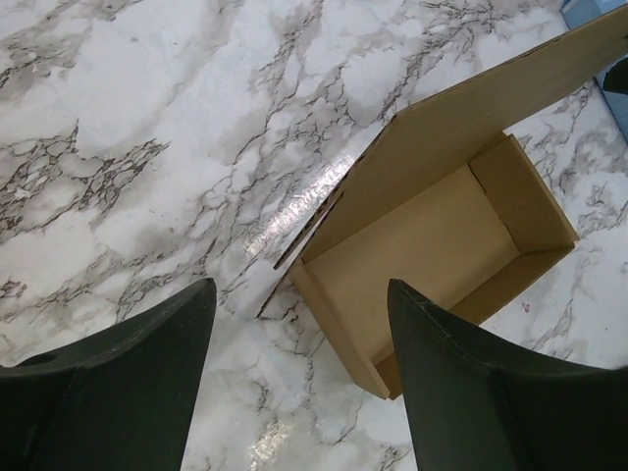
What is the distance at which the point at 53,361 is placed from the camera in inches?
2.83

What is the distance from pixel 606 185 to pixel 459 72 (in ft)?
0.58

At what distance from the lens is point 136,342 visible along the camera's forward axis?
0.09 m

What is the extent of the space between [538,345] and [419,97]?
0.737ft

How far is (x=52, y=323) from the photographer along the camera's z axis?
0.743ft

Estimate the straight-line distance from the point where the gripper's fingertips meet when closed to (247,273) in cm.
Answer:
11.8

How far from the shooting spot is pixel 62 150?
245 millimetres

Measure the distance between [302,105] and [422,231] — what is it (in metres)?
0.13

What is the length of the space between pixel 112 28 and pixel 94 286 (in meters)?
0.18

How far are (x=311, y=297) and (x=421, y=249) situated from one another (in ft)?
0.33

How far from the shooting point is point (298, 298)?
0.27 m

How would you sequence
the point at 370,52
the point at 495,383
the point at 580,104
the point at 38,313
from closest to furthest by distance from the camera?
the point at 495,383 → the point at 38,313 → the point at 370,52 → the point at 580,104

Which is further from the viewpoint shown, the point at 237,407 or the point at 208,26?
the point at 208,26

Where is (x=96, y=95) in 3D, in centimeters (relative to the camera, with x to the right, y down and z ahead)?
(-14.9, -9.8, 25.7)

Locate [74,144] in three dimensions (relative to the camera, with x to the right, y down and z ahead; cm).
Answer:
(-15.8, -6.2, 24.8)

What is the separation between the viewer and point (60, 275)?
0.23 meters

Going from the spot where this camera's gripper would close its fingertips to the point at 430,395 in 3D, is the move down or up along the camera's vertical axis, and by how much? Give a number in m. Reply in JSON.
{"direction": "down", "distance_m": 0.021}

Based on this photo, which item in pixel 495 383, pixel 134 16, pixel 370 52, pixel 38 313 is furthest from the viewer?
pixel 370 52

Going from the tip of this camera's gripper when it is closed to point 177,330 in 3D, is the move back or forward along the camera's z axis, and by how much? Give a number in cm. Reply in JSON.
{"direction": "back", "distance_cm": 3.9}

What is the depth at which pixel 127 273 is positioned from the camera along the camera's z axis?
24.2 cm

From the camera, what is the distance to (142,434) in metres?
0.09

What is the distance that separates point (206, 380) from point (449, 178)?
0.24m

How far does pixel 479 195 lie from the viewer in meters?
0.32

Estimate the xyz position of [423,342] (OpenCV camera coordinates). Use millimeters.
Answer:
(29, 28, 103)

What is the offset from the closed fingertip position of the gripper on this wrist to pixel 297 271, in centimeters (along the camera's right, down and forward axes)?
(-0.6, 0.1, 9.5)

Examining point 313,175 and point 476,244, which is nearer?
point 313,175

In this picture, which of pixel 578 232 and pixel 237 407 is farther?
pixel 578 232
